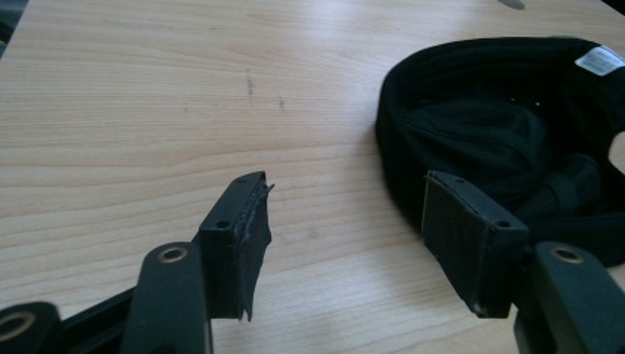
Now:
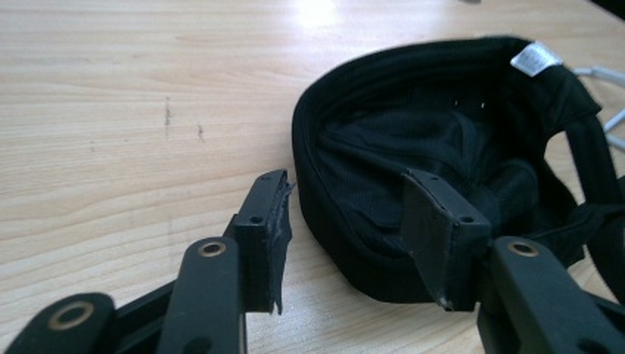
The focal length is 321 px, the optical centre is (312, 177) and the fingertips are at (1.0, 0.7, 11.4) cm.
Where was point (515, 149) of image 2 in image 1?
[575, 145]
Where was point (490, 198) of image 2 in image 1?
[566, 182]
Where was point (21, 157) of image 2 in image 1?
[124, 110]
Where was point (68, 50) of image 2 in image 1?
[152, 18]
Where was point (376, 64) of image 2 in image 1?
[449, 54]
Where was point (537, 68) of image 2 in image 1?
[606, 69]
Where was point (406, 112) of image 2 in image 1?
[474, 102]
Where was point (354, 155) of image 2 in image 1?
[426, 137]
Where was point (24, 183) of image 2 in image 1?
[130, 134]
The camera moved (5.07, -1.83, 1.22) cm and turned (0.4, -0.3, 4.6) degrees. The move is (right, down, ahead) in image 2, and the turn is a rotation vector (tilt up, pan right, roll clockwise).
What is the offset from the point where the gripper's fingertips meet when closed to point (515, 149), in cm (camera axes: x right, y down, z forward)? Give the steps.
Match in image 1: (575, 145)
Lens distortion: small
Without the rotation = (575, 145) rotated by (-0.4, 0.3, -4.6) degrees = (574, 126)
Parallax in x = 574 - 515 = 59 px
Pixels from centre = 574 - 312 = 262 px
Depth = (focal length × move right - pixels from centre × move ahead) / parallax = (321 × 5.07 - 262 × 1.22) / 59 = (1627.47 - 319.64) / 59 = 1307.83 / 59 = 22.2 cm
Right of the camera = (x - centre x) × depth / focal length = (515 - 312) × 22.2 / 321 = 14.0 cm
Down from the camera = (y - centre y) × depth / focal length = (149 - 177) × 22.2 / 321 = -1.9 cm
Offset = (right, down, depth) - fingertips = (14.0, -1.9, 22.2) - (1.0, 0.7, 11.4) = (13.0, -2.6, 10.8) cm
Is that point where the fingertips would close? no
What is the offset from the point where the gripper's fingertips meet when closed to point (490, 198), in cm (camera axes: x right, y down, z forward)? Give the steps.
Match in image 1: (566, 182)
Lens distortion: small
Without the rotation = (566, 182) rotated by (-0.4, 0.3, -4.6) degrees = (568, 164)
Parallax in x = 568 - 490 = 78 px
Pixels from centre = 568 - 312 = 256 px
Depth = (focal length × move right - pixels from centre × move ahead) / parallax = (321 × 5.07 - 256 × 1.22) / 78 = (1627.47 - 312.32) / 78 = 1315.15 / 78 = 16.9 cm
Right of the camera = (x - centre x) × depth / focal length = (490 - 312) × 16.9 / 321 = 9.4 cm
Down from the camera = (y - centre y) × depth / focal length = (198 - 177) × 16.9 / 321 = 1.1 cm
Offset = (right, down, depth) - fingertips = (9.4, 1.1, 16.9) - (1.0, 0.7, 11.4) = (8.4, 0.4, 5.5) cm
Is that point where the fingertips would close? no
